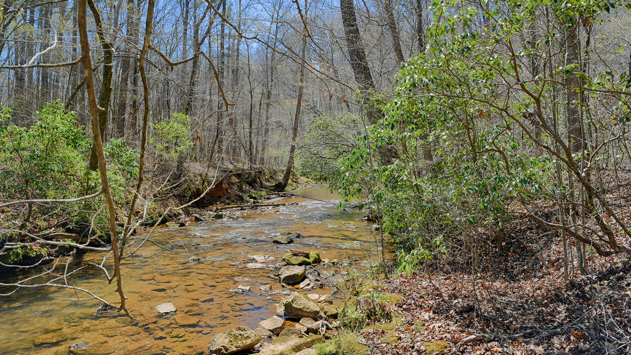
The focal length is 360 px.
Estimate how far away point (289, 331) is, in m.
5.238
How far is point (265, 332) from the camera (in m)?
5.445
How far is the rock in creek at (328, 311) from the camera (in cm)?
593.0
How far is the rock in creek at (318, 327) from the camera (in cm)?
541.0
